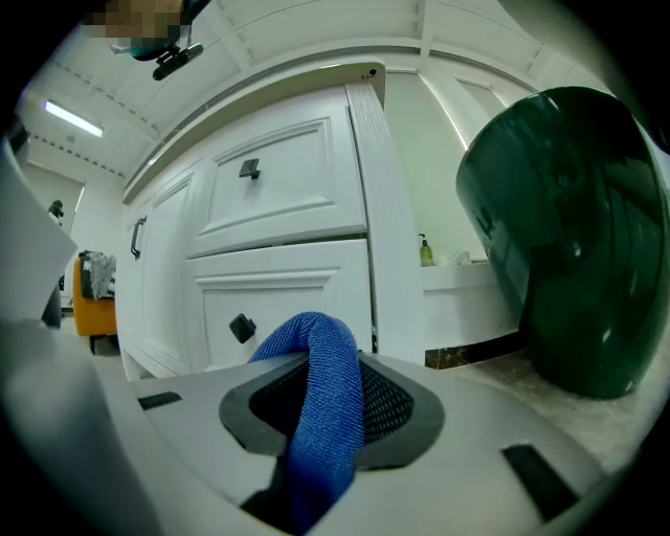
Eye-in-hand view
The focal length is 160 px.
Q: Say the depth of the spot at pixel <350, 235>. No need to be exact.
A: 0.16m
Q: How far does the blue cloth seen at <315, 399> lie from the point of view of this shot? No need to be exact.
A: 0.07m
Q: In this picture, how far from the camera is the spot at pixel <205, 367>? No need to be exact.
A: 0.18m
Q: How far is the spot at pixel <317, 179> from where the picture was taken? No need to be exact.
A: 0.18m
Q: How far away from the viewer does the spot at pixel <240, 261> sit? No need to be exact.
A: 0.18m
Q: Depth estimate for the spot at pixel <263, 223>, please. No need to be exact.
A: 0.18m
Q: How far from the camera would you say the spot at pixel <296, 170> is? No need to be exact.
A: 0.18m
